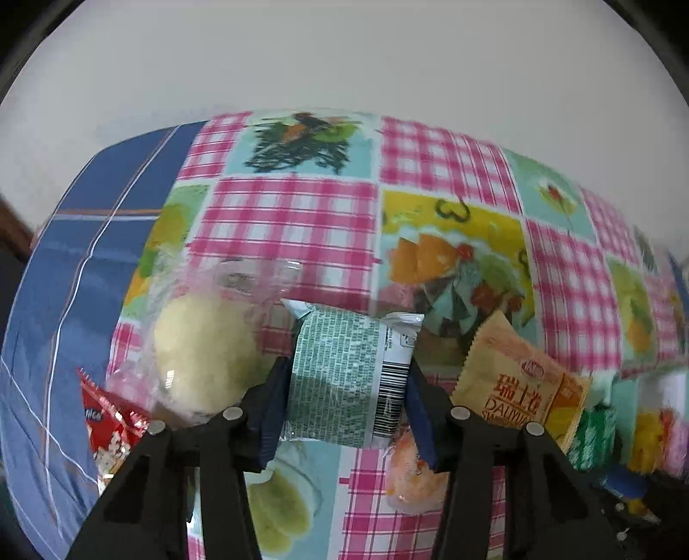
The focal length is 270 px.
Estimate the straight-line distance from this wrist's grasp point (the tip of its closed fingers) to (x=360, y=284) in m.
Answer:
0.047

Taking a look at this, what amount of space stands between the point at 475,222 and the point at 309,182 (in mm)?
122

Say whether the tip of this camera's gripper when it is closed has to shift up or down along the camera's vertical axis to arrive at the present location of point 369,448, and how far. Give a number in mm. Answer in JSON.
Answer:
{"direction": "down", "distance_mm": 30}

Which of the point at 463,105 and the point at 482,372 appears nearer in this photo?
the point at 482,372

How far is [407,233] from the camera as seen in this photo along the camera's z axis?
0.534 feet

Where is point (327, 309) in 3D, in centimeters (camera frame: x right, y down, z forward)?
(-0.7, 0.6, 11.4)

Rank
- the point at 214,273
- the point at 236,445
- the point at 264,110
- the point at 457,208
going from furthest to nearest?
the point at 264,110, the point at 457,208, the point at 214,273, the point at 236,445

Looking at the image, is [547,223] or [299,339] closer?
[299,339]

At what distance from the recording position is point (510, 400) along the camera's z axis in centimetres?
9.8

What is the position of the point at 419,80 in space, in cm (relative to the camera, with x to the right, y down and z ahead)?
(6.7, -19.1, 16.9)

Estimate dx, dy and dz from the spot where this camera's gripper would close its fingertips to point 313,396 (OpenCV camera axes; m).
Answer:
(-0.012, 0.006, -0.028)

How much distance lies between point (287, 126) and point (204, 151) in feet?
0.256

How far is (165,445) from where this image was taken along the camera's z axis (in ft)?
0.182

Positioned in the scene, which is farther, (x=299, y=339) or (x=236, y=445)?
(x=299, y=339)

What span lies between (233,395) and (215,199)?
0.144 meters

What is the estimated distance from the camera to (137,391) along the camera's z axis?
12.2 cm

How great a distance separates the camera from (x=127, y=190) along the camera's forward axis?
194mm

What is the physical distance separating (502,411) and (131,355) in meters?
0.215

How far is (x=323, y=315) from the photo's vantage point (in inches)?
4.45

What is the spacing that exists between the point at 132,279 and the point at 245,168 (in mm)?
123

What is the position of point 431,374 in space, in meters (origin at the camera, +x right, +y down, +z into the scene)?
(0.048, 0.043, 0.134)

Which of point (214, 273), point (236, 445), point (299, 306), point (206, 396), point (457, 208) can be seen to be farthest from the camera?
point (457, 208)

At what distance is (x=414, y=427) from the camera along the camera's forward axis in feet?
0.292

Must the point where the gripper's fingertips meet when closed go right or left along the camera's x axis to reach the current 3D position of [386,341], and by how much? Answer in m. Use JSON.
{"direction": "right", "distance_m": 0.018}

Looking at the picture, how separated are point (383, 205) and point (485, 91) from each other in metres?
0.164

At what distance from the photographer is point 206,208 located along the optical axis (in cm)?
17.0

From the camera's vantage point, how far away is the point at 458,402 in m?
0.108
